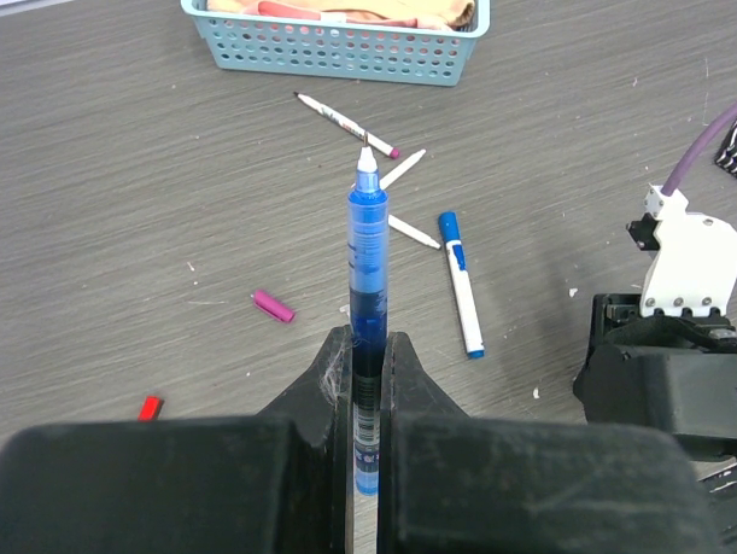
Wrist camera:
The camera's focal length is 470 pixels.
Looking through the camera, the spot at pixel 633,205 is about 19 in away.
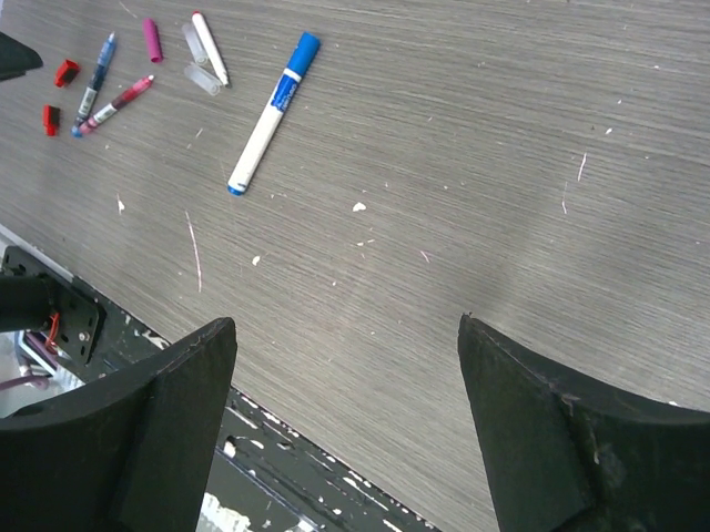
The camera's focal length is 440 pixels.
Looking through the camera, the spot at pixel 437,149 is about 12 in away.
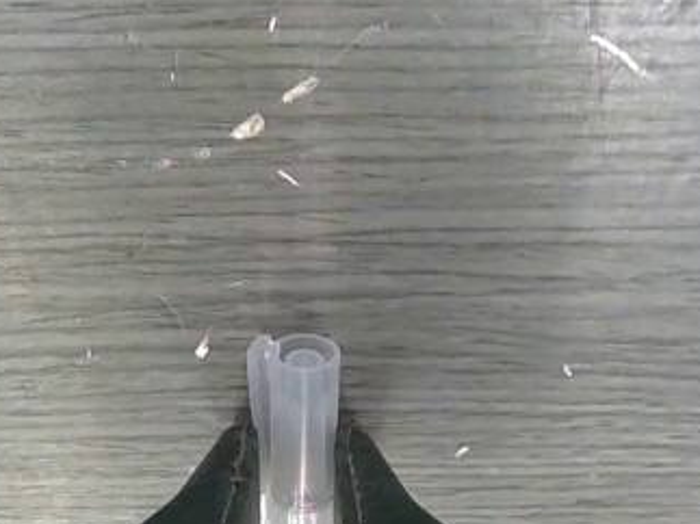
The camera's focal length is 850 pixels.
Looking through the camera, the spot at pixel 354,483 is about 4 in away.
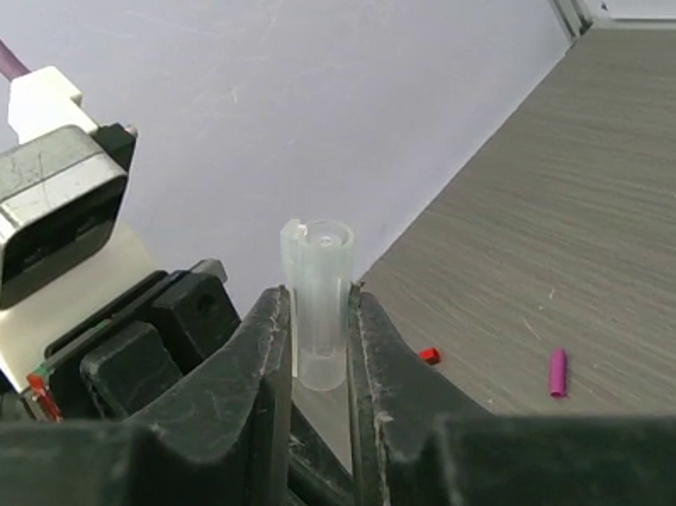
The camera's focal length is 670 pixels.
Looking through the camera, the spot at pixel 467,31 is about 34 in away.
